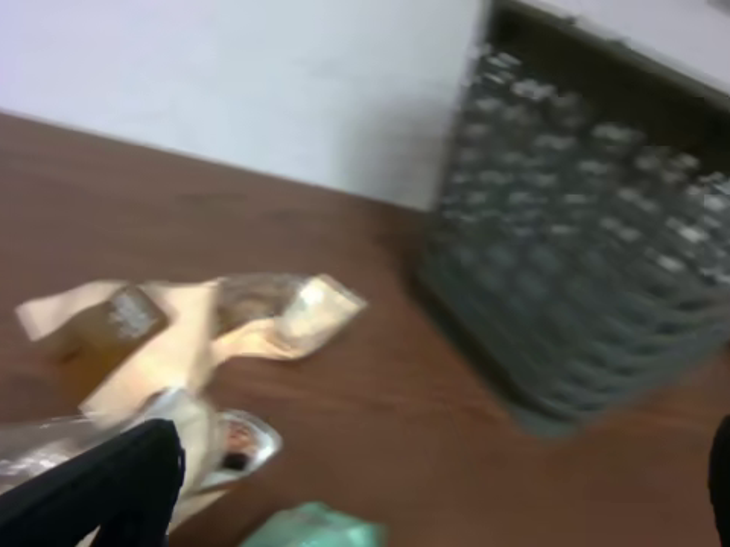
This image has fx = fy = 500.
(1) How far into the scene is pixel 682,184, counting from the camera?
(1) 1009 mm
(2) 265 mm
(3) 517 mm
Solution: (2) 265 mm
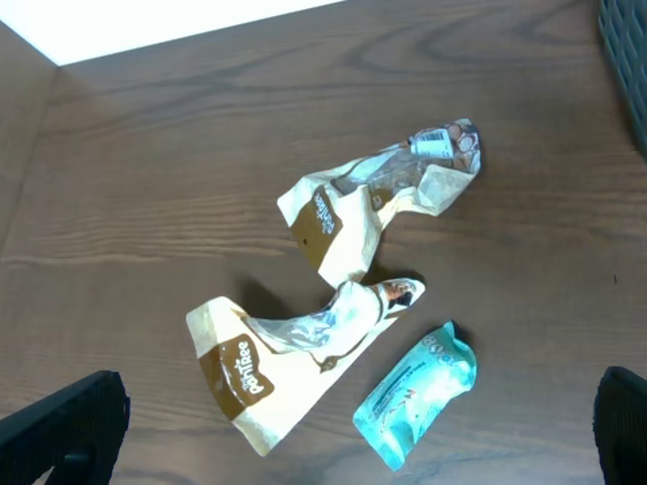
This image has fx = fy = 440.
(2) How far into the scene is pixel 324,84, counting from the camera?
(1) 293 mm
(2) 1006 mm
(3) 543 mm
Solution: (3) 543 mm
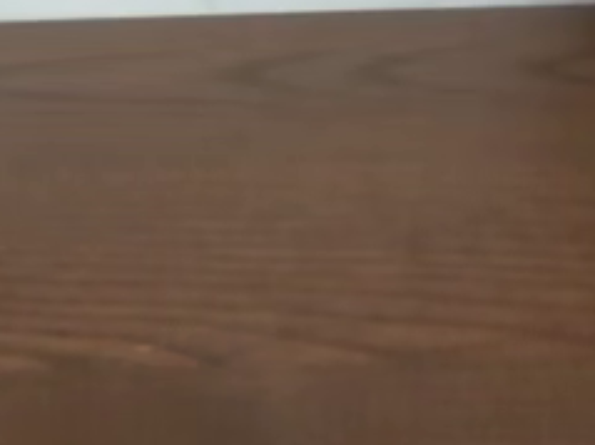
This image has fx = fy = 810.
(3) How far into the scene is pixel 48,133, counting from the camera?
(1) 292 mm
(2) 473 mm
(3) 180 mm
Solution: (2) 473 mm
